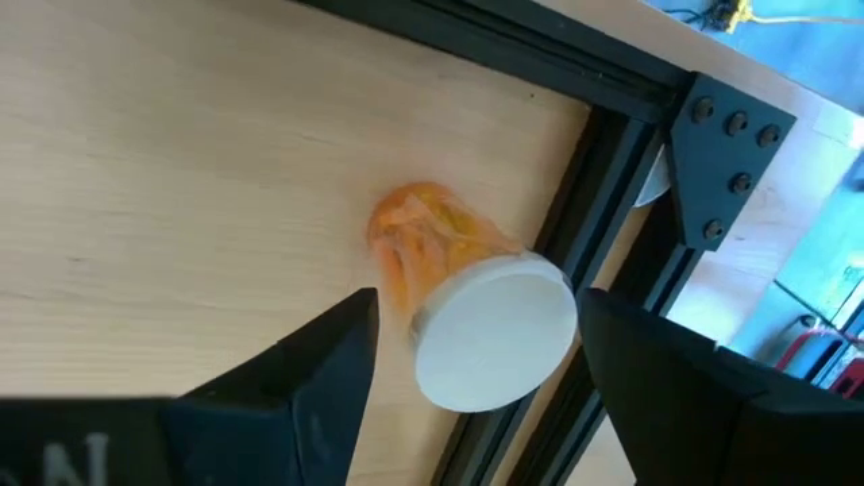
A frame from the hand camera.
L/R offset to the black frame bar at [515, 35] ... 1.3 centimetres right
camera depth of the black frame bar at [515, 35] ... 12.4 centimetres
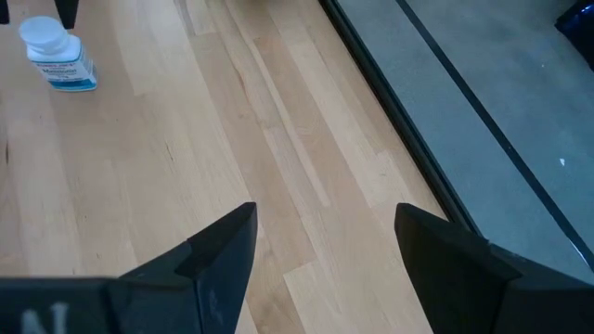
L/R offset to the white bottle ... 27.8 centimetres left
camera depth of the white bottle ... 33.0 centimetres
